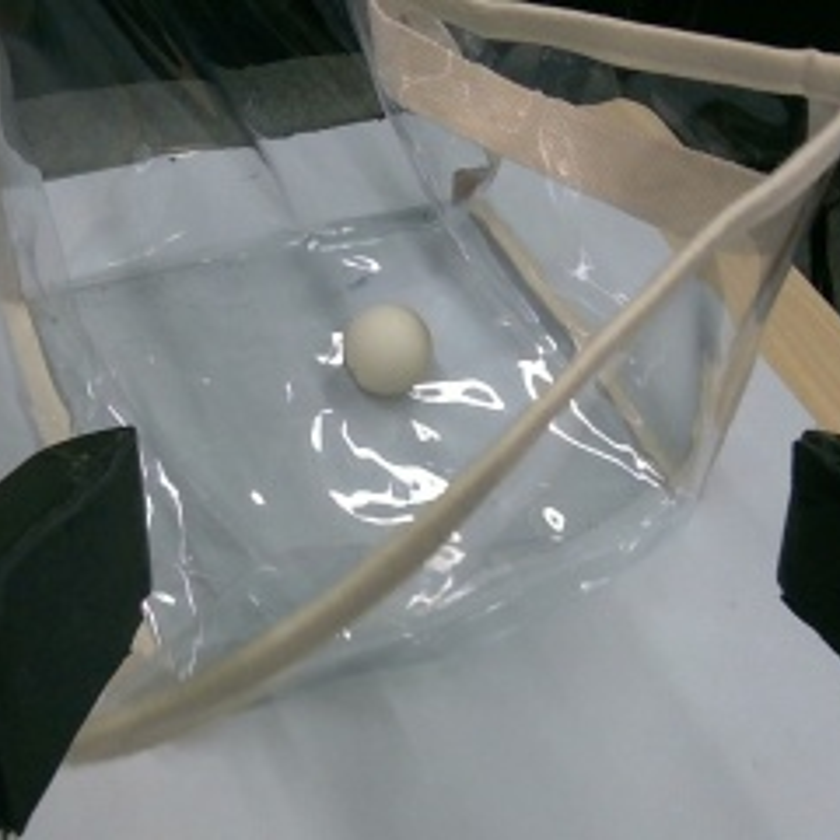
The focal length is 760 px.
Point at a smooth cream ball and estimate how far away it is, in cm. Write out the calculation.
Location: (390, 341)
Edges: (344, 350), (432, 350)
Size in the image = 432 - 344 = 88 px
Physical size ~ 4.0 cm
Distance = focal length * physical size / size in the image = 760 * 4.0 / 88 = 34.5 cm
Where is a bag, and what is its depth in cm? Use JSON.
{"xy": [78, 306], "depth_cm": 34.1}
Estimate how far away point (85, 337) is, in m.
0.333
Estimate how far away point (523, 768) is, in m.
0.274
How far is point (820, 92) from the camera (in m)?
0.184
